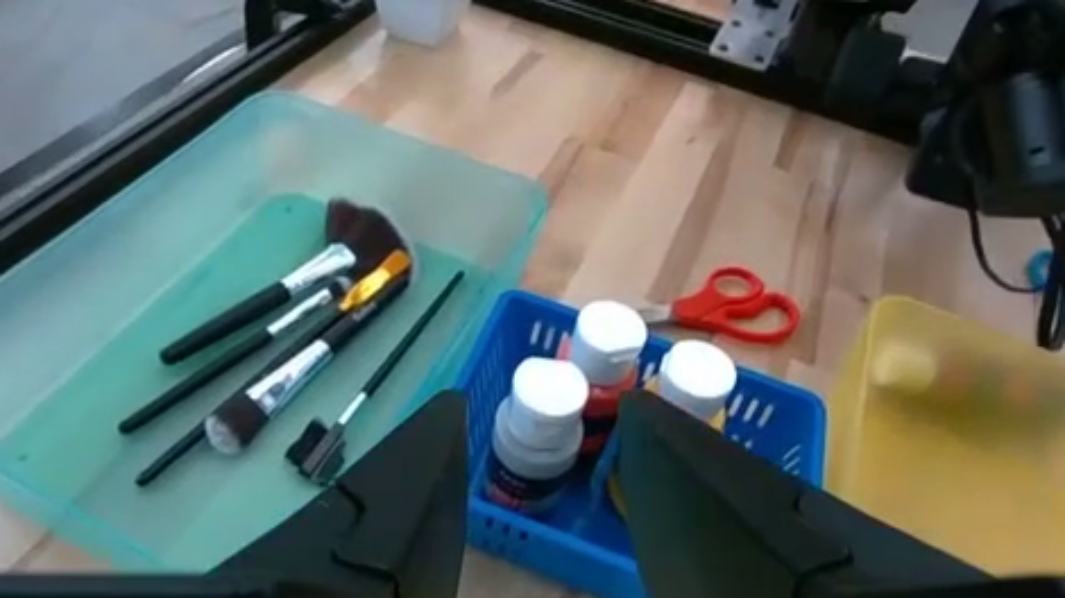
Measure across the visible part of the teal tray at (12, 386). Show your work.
True span ≈ 14.5 cm
Opposite edges: (130, 186), (302, 425)
Span in the image = √((302 − 130)² + (425 − 186)²) = 294 px
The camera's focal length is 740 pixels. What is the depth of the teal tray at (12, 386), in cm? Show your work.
Distance = focal length × true span ÷ span in the image = 740 × 14.5 ÷ 294 = 36.5 cm
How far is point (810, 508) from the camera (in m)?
0.07
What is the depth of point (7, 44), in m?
2.12
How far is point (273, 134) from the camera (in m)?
0.44
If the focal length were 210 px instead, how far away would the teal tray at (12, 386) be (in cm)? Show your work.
Distance = focal length × true span ÷ span in the image = 210 × 14.5 ÷ 294 = 10.4 cm
